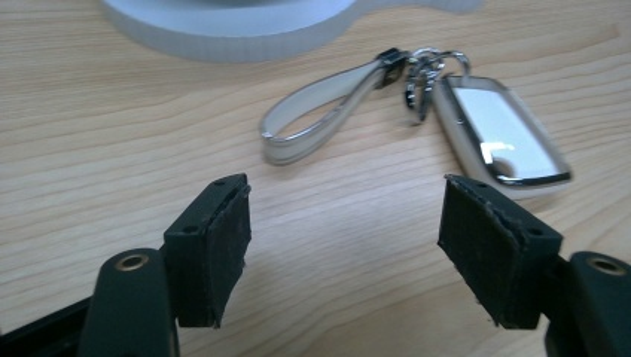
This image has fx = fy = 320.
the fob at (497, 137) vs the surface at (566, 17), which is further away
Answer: The surface at (566, 17)
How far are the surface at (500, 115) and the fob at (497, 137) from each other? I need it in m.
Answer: 0.015 metres
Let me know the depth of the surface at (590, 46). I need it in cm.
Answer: 20.9 centimetres
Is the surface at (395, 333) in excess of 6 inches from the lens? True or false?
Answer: False
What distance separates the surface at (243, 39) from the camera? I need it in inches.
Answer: 6.4 inches
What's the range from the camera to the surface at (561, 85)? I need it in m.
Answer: 0.186 metres
